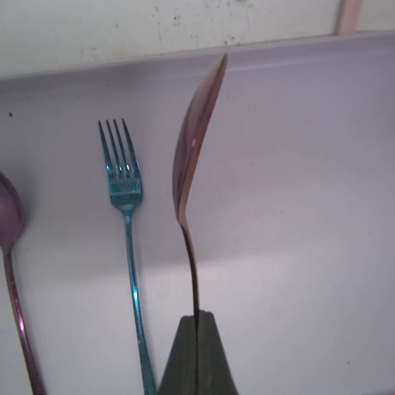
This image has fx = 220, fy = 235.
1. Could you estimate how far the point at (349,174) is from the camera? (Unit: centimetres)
17.4cm
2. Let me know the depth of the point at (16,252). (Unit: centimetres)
14.4cm
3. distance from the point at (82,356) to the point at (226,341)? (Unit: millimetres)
108mm
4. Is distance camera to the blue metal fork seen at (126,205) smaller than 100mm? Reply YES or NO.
NO
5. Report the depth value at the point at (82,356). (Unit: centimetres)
15.6cm
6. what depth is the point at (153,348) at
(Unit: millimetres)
163mm
